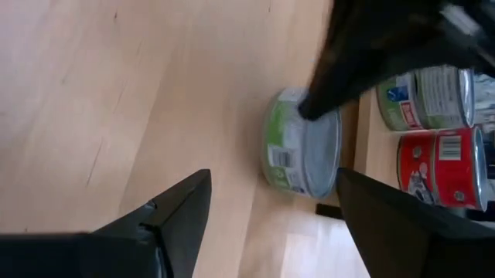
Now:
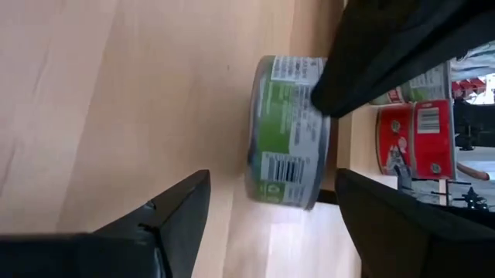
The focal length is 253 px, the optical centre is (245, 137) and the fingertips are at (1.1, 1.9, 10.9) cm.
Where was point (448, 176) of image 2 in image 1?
[474, 205]
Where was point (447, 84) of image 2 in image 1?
[463, 113]
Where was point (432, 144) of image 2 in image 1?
[454, 171]
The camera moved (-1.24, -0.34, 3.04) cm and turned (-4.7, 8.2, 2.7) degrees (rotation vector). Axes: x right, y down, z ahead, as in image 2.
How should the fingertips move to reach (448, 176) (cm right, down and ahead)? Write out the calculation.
Match in image 1: (474, 205)
Lens distortion: small
Corrected for the turn = (474, 205) rotated by (4.7, -8.2, -2.7) degrees = (415, 169)
Disparity in x = 415 - 448 = -33 px
Pixels from centre = 415 - 245 = 170 px
Depth = (focal length * move right - pixels from centre * move ahead) / disparity = (253 * (-1.24) - 170 * 3.04) / (-33) = (-313.72 - 516.8) / (-33) = -830.52 / (-33) = 25.2 cm
Right of the camera ~ 20.6 cm
Down from the camera ~ 3.9 cm
From the fingertips = (right, down, depth) - fingertips = (20.6, 3.9, 25.2) - (1.1, 1.9, 10.9) = (19.5, 2.0, 14.3) cm
Between the fingers? no
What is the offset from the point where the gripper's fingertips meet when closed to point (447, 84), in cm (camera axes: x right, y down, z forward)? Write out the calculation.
Match in image 1: (463, 113)
Lens distortion: small
Corrected for the turn = (463, 113) rotated by (4.7, -8.2, -2.7) degrees = (407, 87)
Disparity in x = 407 - 447 = -40 px
Pixels from centre = 407 - 245 = 162 px
Depth = (focal length * move right - pixels from centre * move ahead) / disparity = (253 * (-1.24) - 162 * 3.04) / (-40) = (-313.72 - 492.48) / (-40) = -806.2 / (-40) = 20.2 cm
Right of the camera ~ 16.4 cm
Down from the camera ~ -4.3 cm
From the fingertips = (right, down, depth) - fingertips = (16.4, -4.3, 20.2) - (1.1, 1.9, 10.9) = (15.3, -6.2, 9.3) cm
Between the fingers? no
